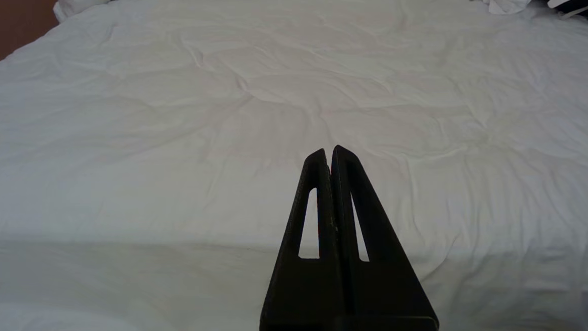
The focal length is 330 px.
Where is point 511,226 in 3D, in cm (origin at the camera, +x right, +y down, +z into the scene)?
(28.9, 8.1, 42.1)

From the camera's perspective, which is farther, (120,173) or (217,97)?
(217,97)

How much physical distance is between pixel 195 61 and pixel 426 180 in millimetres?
615

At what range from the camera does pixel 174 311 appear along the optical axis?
51.0cm

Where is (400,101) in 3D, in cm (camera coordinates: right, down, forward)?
(21.0, -12.7, 64.0)

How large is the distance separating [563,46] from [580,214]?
23.97 inches

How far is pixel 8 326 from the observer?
1.774ft

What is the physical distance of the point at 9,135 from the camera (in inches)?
23.34

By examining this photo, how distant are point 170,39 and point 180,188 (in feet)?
1.97

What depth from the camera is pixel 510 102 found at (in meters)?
0.62

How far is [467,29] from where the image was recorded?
911mm

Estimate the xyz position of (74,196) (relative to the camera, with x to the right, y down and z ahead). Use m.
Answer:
(-0.326, 0.047, 0.484)

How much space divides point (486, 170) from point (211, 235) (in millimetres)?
413

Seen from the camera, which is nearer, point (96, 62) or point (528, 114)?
point (528, 114)

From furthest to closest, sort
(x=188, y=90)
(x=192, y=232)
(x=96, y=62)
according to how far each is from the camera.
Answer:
(x=96, y=62) > (x=188, y=90) > (x=192, y=232)

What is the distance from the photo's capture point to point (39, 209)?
476 mm

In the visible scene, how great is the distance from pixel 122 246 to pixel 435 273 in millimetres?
435

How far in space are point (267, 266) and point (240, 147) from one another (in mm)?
201

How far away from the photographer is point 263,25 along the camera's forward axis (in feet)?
3.21

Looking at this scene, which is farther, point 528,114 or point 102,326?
point 528,114

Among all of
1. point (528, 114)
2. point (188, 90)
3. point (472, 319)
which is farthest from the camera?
point (188, 90)

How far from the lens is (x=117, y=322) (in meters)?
0.53

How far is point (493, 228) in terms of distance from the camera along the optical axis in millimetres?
423
